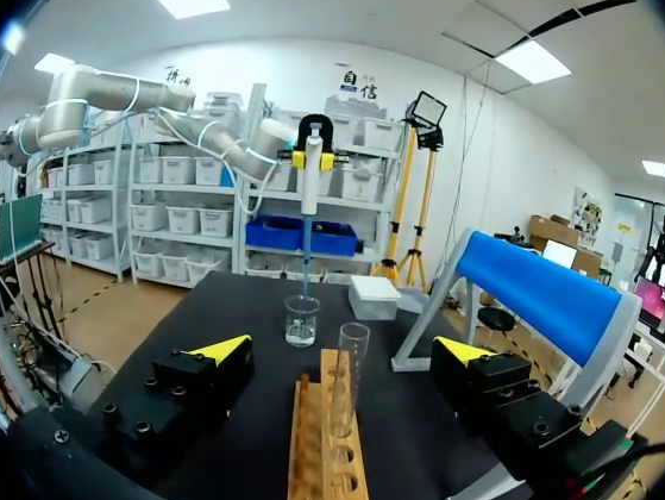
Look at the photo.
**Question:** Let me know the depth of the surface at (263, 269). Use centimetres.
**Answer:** 207 centimetres.

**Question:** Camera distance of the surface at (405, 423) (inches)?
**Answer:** 11 inches.

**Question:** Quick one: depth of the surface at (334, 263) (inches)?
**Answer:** 93 inches.

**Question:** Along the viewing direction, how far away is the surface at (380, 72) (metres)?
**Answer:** 2.06 metres.

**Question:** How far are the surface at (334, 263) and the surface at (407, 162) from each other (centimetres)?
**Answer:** 113 centimetres.

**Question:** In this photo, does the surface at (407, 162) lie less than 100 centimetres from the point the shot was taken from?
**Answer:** Nope.

